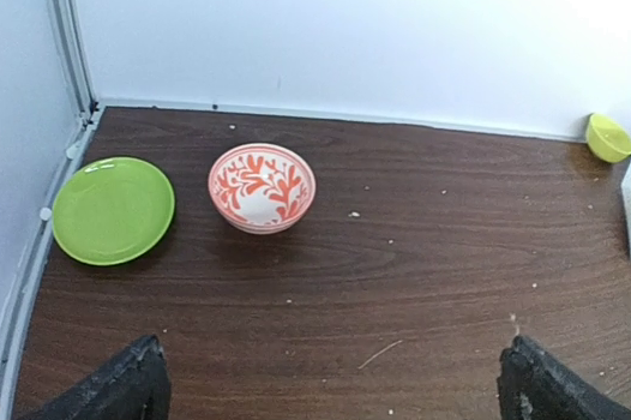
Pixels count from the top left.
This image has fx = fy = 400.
How far into the scene is the red-patterned bowl, counting from the camera? 47 cm
At which pixel can you see the small yellow-green bowl, and how far away, in cm? (610, 137), 68 cm
At which pixel can you see the green plate, and how far away, in cm? (113, 209), 43 cm
